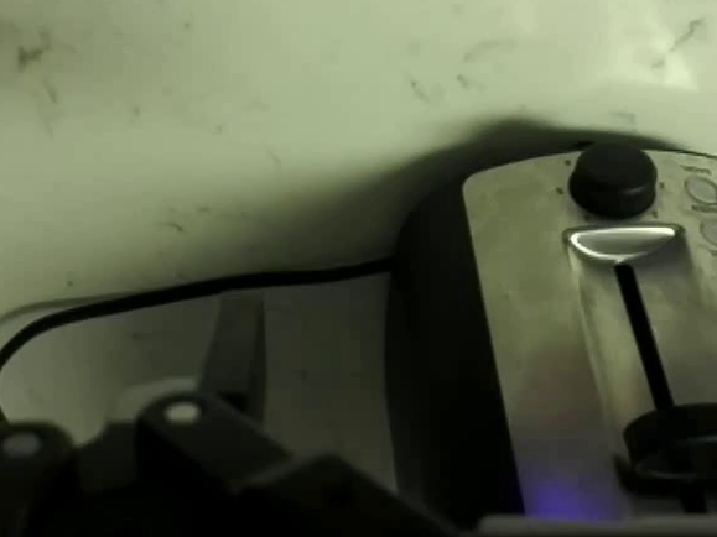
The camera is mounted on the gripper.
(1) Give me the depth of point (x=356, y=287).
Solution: Its depth is about 422 mm.
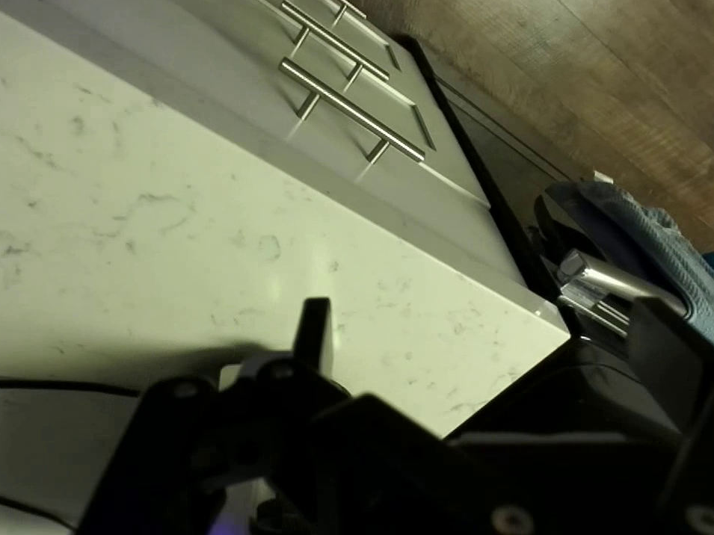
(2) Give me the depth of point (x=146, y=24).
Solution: Its depth is about 425 mm.
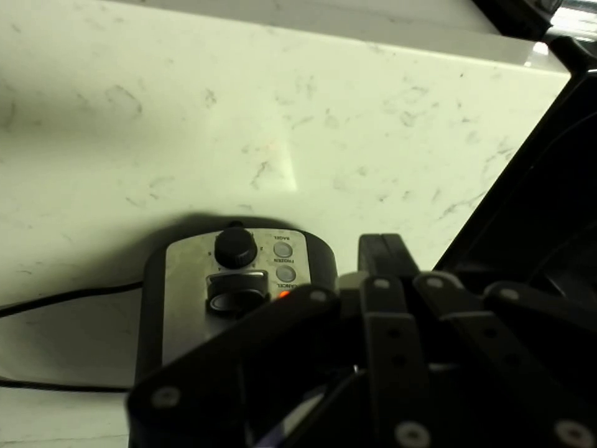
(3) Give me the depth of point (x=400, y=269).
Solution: Its depth is about 143 mm.
